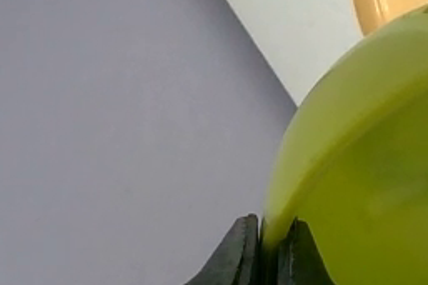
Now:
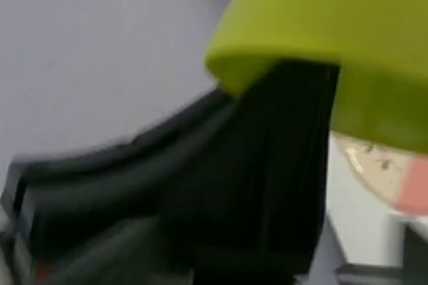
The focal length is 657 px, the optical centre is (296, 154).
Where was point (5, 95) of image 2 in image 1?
[93, 228]
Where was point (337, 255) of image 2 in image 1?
out of view
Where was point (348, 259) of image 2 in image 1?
out of view
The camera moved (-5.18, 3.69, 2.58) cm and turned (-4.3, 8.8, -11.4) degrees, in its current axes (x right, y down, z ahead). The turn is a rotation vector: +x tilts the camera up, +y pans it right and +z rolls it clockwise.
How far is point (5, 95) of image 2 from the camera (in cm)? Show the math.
In image 1: (93, 228)
Lens distortion: small
Without the rotation = (93, 228) rotated by (4.3, -8.8, 11.4) degrees = (-29, 127)
Parallax in x = -29 - 5 = -34 px
Pixels from centre = -29 - 296 = -325 px
Depth = (focal length * move right - pixels from centre * move ahead) / parallax = (657 * (-5.18) - (-325) * 2.58) / (-34) = (-3403.26 - (-838.5)) / (-34) = -2564.76 / (-34) = 75.4 cm
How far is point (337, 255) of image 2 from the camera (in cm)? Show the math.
In image 1: out of view, so can't triangulate
Depth by eye: about 93.3 cm
